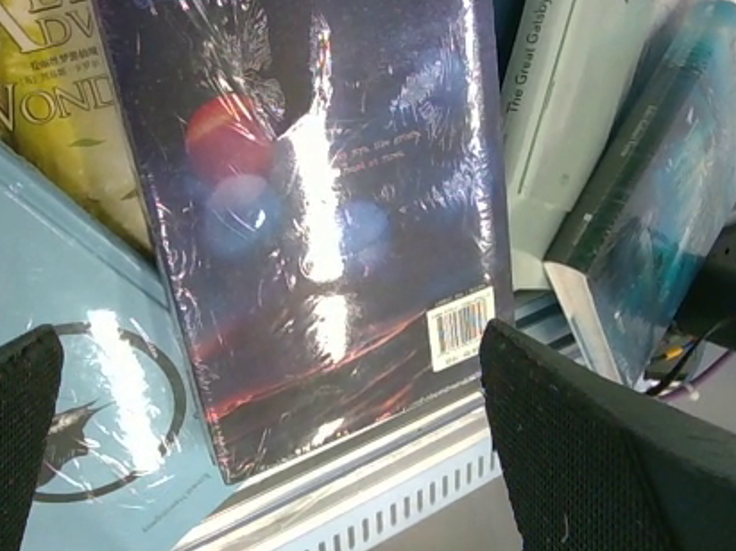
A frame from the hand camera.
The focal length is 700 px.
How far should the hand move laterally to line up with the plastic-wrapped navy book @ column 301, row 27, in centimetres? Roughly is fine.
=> 1 centimetre to the right
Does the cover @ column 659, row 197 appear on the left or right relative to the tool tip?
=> right
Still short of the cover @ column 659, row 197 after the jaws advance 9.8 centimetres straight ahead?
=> yes
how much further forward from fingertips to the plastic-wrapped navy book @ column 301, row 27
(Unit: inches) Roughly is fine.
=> roughly 5 inches
